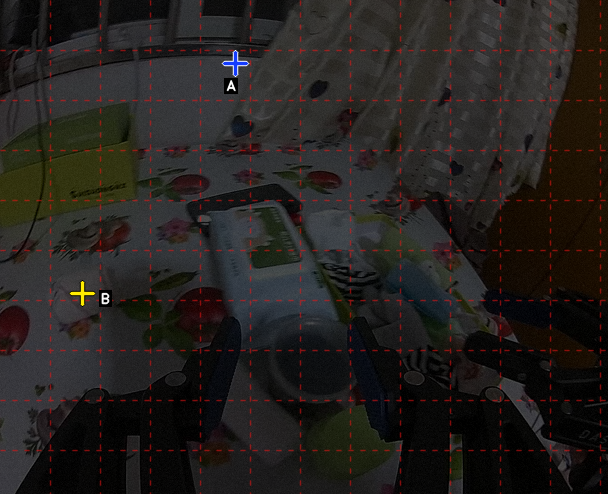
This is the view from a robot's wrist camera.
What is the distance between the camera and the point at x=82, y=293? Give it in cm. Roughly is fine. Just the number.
20
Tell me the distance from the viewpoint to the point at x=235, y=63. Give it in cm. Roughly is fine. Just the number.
45
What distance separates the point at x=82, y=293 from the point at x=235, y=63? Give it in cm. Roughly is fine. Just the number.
48
